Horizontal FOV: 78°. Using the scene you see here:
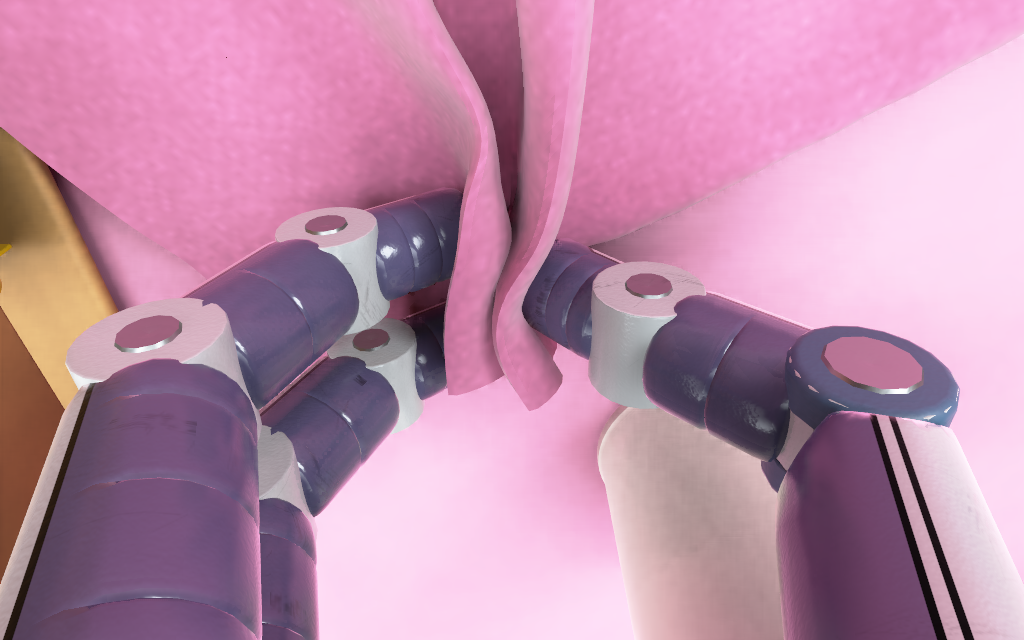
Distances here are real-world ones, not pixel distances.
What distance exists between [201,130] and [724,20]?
9.1cm

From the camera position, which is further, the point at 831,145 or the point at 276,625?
the point at 831,145

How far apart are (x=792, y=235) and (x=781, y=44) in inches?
1.59

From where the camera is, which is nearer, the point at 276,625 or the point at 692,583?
the point at 276,625

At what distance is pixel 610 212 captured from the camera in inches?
4.79

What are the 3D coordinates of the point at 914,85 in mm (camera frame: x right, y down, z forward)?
(67, -39, 105)

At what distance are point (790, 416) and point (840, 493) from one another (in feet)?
0.062

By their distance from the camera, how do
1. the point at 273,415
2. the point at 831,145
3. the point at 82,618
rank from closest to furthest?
the point at 82,618
the point at 273,415
the point at 831,145

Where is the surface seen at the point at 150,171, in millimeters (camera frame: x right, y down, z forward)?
(-65, -27, 113)

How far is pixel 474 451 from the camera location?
167 mm

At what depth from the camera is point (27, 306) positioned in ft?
0.420

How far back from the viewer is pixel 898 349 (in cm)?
8.4

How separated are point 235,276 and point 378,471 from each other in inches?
3.80

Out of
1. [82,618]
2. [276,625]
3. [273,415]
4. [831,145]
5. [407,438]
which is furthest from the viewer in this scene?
[407,438]

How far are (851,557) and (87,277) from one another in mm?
137

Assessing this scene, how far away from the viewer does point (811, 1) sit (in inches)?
4.04

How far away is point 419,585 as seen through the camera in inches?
8.04

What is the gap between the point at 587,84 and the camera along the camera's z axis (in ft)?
0.356

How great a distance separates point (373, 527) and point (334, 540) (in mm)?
14

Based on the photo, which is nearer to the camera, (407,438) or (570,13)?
(570,13)

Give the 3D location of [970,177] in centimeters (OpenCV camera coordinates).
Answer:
(9.1, -2.8, 12.5)

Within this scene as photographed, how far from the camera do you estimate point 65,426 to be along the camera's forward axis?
0.062m

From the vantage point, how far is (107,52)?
10.1 centimetres
